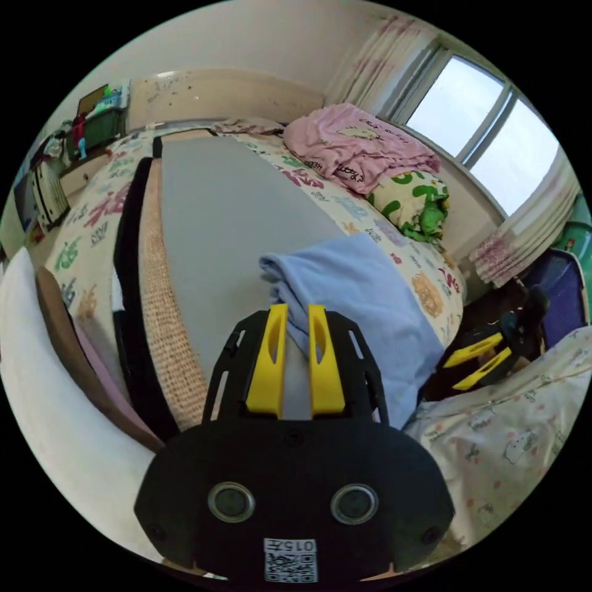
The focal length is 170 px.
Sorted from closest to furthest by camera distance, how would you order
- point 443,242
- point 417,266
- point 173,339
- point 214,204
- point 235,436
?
point 235,436, point 173,339, point 214,204, point 417,266, point 443,242

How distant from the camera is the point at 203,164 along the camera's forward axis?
52.6 cm

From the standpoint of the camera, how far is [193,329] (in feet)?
0.804

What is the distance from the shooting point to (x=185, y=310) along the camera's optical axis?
254 millimetres

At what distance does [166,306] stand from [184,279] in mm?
61

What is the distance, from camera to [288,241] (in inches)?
16.14

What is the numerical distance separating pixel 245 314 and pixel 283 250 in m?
0.183

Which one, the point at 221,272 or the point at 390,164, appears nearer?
the point at 221,272

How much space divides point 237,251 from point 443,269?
1136 mm

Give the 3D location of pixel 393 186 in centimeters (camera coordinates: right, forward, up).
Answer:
(53.2, 74.9, 64.2)

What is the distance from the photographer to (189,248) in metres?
0.312

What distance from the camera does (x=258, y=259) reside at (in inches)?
13.92

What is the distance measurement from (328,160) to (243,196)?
0.634m

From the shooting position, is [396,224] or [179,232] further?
[396,224]

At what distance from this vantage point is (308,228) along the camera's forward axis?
465 millimetres

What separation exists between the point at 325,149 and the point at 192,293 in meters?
1.077

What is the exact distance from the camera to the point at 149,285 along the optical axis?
0.251m

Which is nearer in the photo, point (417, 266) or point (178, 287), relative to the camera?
point (178, 287)

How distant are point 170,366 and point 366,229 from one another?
2.429 feet

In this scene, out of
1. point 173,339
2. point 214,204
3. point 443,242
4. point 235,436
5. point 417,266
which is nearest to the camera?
point 235,436

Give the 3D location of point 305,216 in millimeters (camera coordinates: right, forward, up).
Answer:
(25, 497, 265)

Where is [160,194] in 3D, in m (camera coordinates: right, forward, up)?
(-0.421, 0.369, 0.331)

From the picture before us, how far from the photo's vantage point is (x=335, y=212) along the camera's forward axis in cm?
60.7
